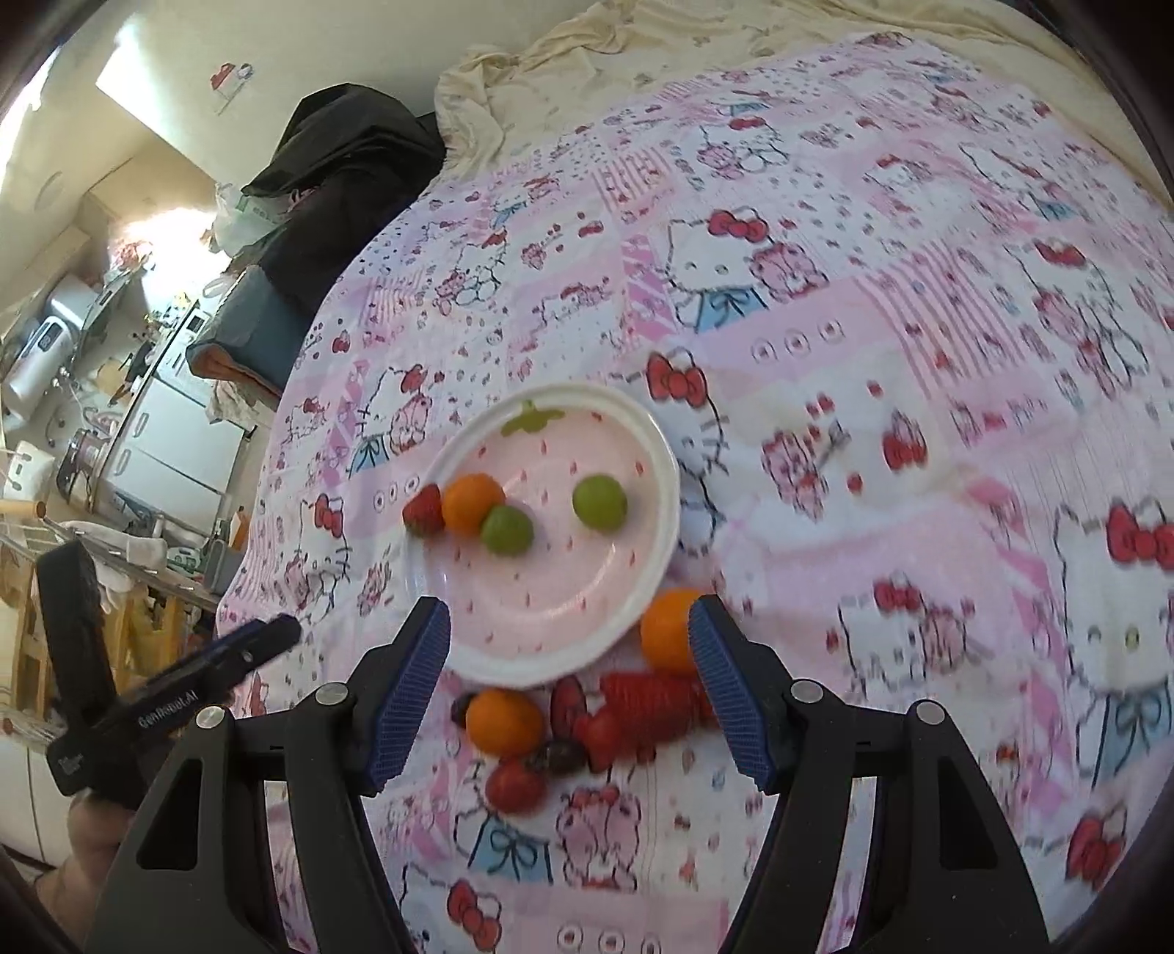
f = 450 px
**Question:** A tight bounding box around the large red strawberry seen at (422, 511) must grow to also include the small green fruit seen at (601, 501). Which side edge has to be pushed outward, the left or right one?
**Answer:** Right.

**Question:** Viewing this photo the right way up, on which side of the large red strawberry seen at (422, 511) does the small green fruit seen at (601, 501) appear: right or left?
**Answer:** Right.

